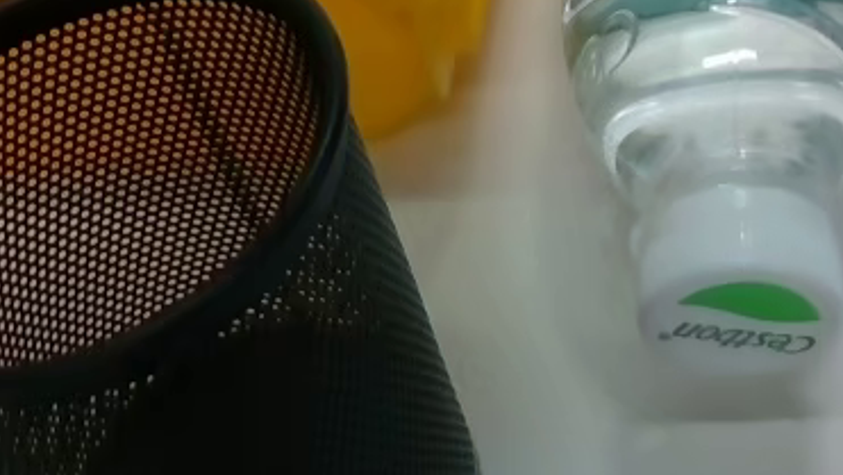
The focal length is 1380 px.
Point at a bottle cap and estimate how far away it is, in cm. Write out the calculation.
Pixel: (744, 294)
Edges: (739, 185), (739, 373)
Span in pixels = 373 - 185 = 188 px
Actual span ~ 3.3 cm
Distance from the camera = focal length * actual span / span in pixels = 1380 * 3.3 / 188 = 24.2 cm
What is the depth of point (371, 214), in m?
0.20
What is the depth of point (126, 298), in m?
0.26
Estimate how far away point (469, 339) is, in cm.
28.1
